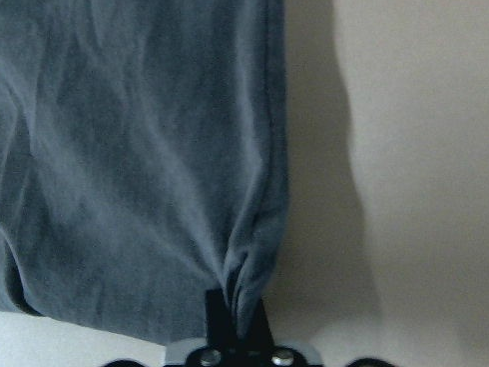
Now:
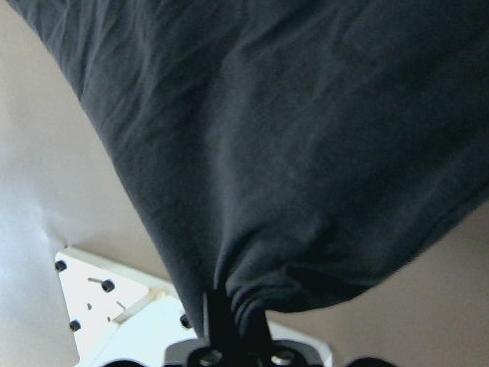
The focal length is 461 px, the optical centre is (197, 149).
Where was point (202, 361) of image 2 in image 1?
on the gripper
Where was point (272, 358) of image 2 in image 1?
on the gripper
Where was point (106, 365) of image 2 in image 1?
on the gripper
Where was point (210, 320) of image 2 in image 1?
on the gripper
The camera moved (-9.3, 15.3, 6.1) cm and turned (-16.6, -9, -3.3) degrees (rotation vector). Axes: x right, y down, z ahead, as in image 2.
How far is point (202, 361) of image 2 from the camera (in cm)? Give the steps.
Same point in image 1: it moves with the camera, so can't triangulate
Depth ≈ 10.7 cm
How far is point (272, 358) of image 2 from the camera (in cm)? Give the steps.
Same point in image 1: it moves with the camera, so can't triangulate
Depth ≈ 10.8 cm
